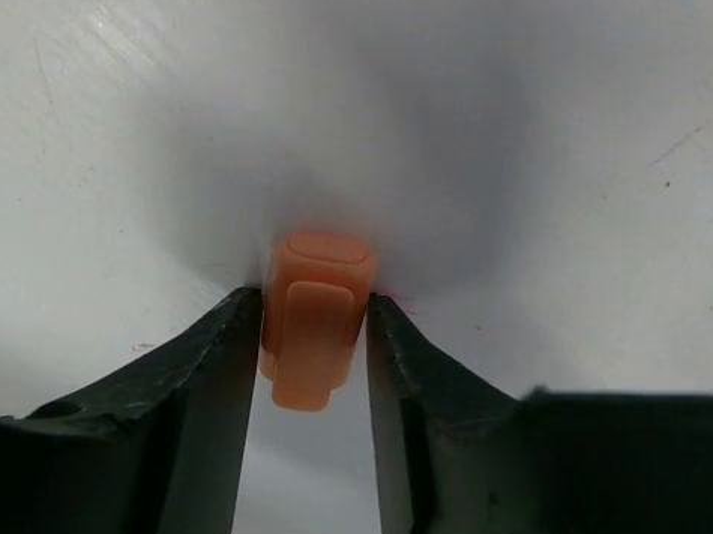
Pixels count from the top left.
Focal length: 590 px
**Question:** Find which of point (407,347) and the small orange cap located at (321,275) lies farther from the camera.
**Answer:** Probably the small orange cap located at (321,275).

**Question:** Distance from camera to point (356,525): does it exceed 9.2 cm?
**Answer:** yep

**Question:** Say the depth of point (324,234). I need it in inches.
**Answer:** Depth: 5.5 in.

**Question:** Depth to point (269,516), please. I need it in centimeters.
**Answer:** Depth: 20.7 cm.

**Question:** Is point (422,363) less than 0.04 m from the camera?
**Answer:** nope

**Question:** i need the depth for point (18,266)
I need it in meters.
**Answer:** Approximately 0.144 m.

